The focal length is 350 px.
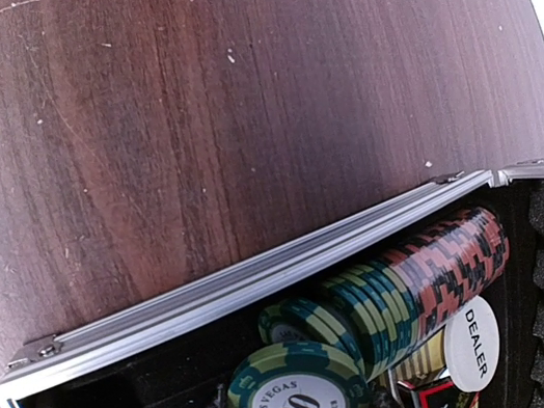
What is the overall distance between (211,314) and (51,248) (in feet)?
0.185

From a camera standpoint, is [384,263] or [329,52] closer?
[384,263]

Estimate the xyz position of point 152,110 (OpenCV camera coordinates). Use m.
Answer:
(-0.040, -0.031, 0.111)

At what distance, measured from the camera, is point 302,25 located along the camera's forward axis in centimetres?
13.8

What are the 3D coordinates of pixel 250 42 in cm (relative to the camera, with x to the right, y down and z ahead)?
(-0.9, -6.3, 12.7)

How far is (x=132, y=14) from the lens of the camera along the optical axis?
0.349 ft

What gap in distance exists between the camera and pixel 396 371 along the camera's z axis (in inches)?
4.90

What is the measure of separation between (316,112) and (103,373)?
119mm

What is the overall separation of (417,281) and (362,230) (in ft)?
0.083

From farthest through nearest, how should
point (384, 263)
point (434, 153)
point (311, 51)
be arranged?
point (434, 153) → point (311, 51) → point (384, 263)

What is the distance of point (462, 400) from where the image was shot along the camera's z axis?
13.1 centimetres

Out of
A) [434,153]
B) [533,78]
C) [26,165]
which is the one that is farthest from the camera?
[533,78]

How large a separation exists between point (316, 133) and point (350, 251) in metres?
0.055

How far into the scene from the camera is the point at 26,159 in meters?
0.092

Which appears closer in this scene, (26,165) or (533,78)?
(26,165)

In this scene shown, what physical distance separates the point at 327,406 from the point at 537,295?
145mm

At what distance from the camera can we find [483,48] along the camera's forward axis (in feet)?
0.688

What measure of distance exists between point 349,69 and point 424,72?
5.6cm

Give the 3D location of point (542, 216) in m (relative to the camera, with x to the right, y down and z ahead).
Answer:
(0.133, 0.005, 0.138)

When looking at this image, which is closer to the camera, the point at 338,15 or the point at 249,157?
the point at 249,157

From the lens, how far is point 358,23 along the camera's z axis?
0.501ft

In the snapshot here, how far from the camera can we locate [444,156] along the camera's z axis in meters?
0.179

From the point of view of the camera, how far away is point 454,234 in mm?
125
